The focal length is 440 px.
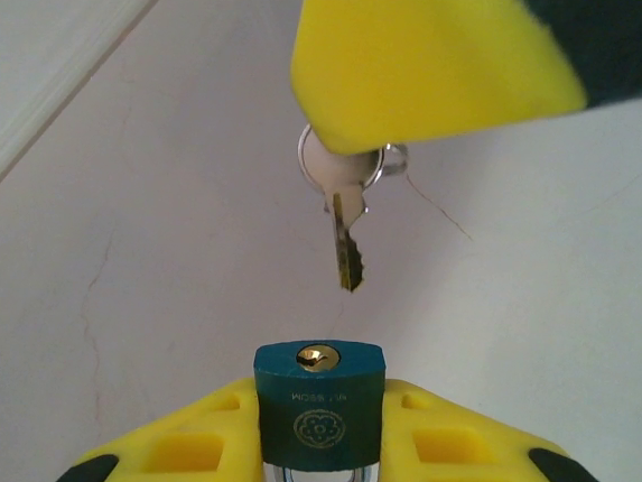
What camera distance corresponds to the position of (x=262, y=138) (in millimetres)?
366

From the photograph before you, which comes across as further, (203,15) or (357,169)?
(203,15)

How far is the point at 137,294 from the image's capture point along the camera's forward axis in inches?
12.88

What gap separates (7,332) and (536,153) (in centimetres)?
41.9

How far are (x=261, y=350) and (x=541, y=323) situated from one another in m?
0.184

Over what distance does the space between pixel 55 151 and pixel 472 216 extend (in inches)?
17.09

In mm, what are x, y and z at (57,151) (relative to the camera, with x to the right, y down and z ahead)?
(-282, -95, 465)

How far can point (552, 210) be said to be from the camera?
25.2 cm

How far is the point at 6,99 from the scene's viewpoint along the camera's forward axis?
0.472m

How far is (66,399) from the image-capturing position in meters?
0.300

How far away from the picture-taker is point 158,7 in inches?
21.99

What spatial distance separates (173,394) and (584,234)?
10.18 inches

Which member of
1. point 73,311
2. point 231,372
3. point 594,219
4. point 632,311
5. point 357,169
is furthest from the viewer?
point 73,311

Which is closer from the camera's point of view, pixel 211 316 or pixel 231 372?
pixel 231 372

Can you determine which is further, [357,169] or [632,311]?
[632,311]

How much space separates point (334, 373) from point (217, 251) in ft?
0.829

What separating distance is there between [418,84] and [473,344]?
0.206 metres

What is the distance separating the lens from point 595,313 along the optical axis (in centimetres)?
21.8

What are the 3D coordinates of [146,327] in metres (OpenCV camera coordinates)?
(-0.123, 0.061, 0.308)

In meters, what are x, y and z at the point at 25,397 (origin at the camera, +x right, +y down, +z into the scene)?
(-0.215, 0.114, 0.313)

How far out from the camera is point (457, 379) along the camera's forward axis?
224mm

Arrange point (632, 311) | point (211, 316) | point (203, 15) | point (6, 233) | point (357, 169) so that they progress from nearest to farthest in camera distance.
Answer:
1. point (357, 169)
2. point (632, 311)
3. point (211, 316)
4. point (6, 233)
5. point (203, 15)

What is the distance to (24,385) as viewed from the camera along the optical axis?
31.9 centimetres
